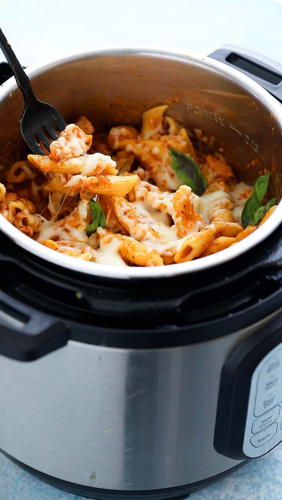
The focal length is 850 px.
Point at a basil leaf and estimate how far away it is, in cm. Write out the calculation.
Pixel: (255, 200)
Opposite edges: (243, 226), (267, 172)
Apparent span = √((267 − 243)² + (226 − 172)²) = 59 px
True span ≈ 3.8 cm
Depth = focal length × true span / apparent span = 850 × 3.8 / 59 = 54.7 cm
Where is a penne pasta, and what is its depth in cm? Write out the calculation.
Pixel: (93, 185)
Opposite edges: (45, 186), (135, 182)
Apparent span = √((135 − 45)² + (186 − 182)²) = 90 px
True span ≈ 5.3 cm
Depth = focal length × true span / apparent span = 850 × 5.3 / 90 = 50.1 cm
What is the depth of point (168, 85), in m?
0.575
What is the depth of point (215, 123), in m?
0.582
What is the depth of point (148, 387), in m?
0.435
